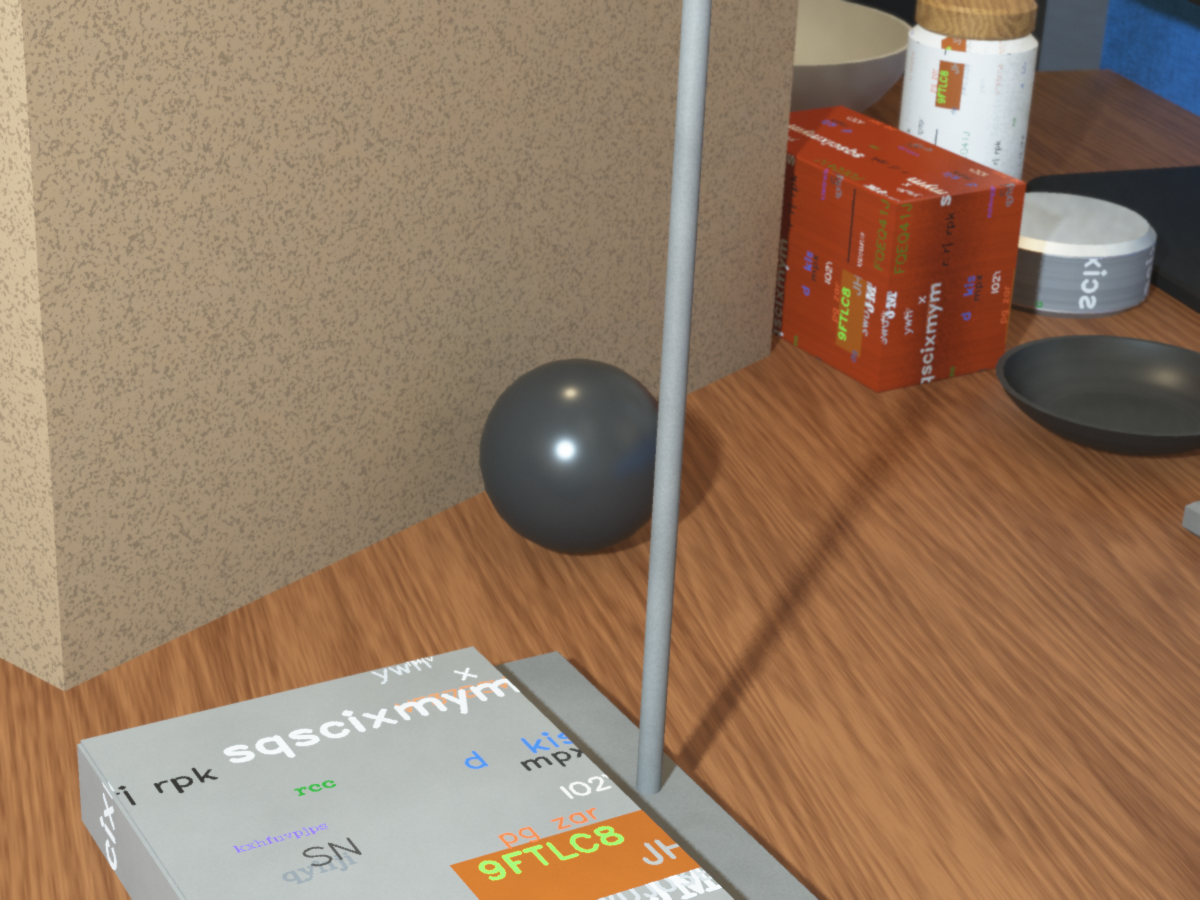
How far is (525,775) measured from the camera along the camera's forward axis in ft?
1.933

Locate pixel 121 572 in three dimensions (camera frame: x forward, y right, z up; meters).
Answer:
(0.672, -0.145, -0.037)

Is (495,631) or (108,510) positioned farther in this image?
(495,631)

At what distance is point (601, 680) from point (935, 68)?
468 mm

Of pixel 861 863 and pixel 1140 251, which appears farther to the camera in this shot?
pixel 1140 251

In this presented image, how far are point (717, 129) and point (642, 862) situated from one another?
38.4 cm

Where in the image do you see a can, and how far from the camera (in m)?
(1081, 257), 0.985 m

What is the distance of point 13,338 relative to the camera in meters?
0.629

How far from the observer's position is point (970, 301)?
0.917m

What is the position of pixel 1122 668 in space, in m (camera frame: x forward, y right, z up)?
(0.708, 0.167, -0.070)

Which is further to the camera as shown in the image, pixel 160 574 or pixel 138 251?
pixel 160 574

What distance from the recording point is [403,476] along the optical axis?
768 mm

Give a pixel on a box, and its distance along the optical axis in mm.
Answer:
[893,252], 885 mm

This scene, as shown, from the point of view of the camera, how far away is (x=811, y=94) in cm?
119.4

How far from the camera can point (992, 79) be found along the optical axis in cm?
104.3

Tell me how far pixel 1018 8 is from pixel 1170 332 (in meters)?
0.172

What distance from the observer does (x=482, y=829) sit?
0.565 metres

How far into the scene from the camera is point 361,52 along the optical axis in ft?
2.264

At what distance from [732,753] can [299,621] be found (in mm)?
153
